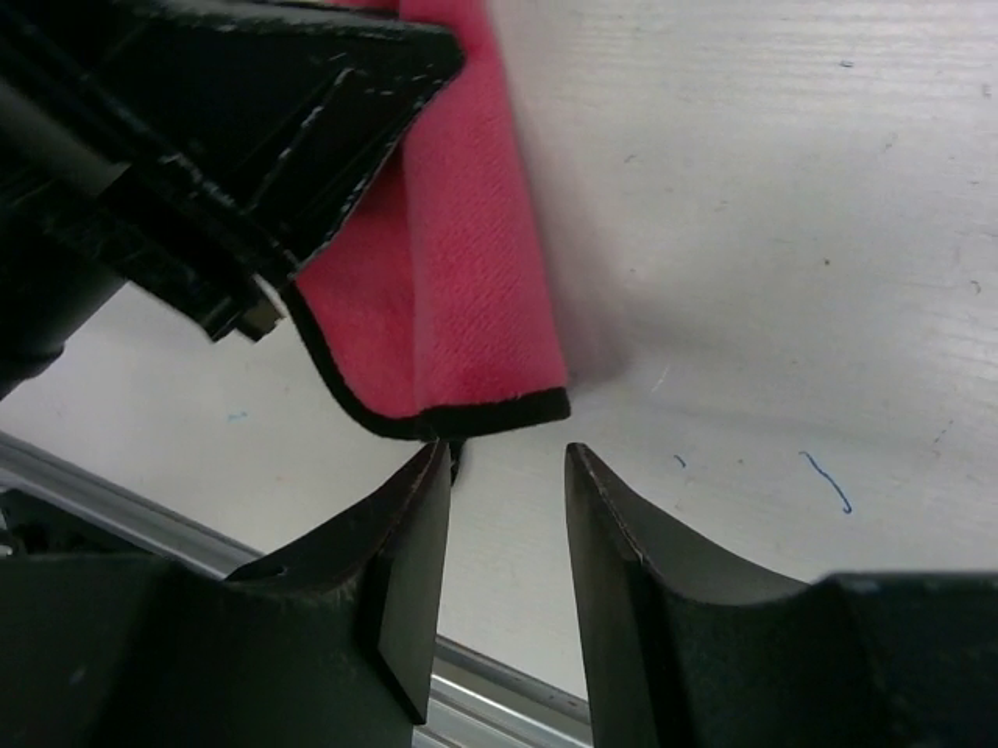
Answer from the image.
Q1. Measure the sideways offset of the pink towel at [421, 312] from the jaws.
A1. Roughly 2.5cm left.

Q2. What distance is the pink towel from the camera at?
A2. Its depth is about 17.8cm.

